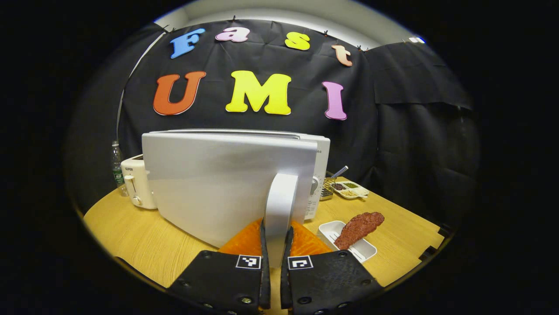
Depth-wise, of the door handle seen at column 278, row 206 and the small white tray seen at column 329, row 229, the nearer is the door handle.
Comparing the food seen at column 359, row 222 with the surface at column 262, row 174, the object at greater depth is the food seen at column 359, row 222.
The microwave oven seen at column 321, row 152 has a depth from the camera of 27 centimetres.
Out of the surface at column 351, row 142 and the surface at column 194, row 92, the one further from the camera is the surface at column 351, row 142.
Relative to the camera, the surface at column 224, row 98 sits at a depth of 60 centimetres.
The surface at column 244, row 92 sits 62 centimetres from the camera.
